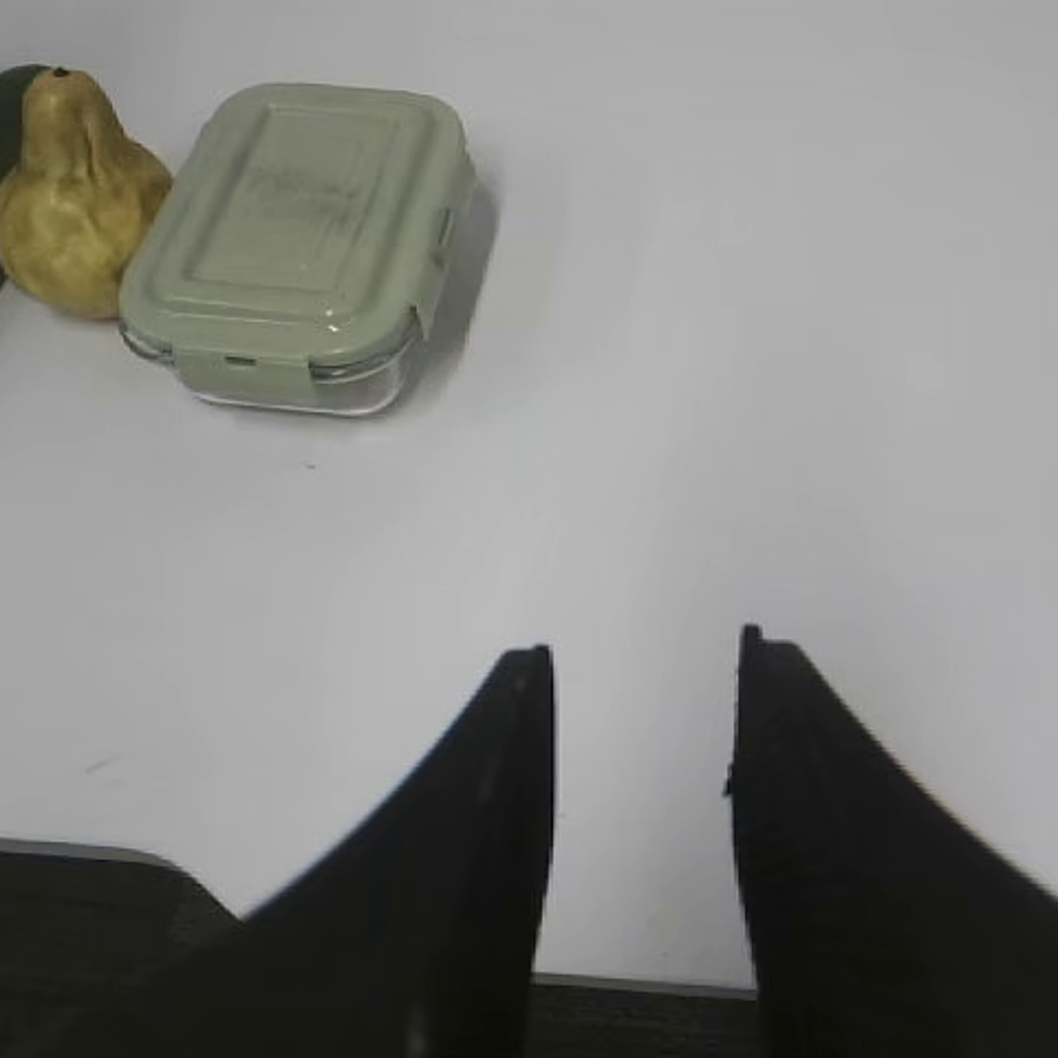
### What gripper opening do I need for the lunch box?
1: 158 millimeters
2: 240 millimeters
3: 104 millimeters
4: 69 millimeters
3

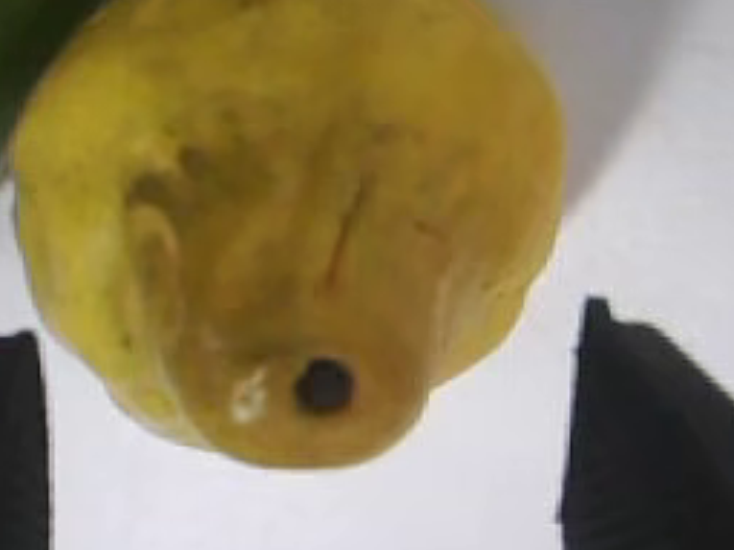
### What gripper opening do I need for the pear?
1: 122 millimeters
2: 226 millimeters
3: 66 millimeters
3

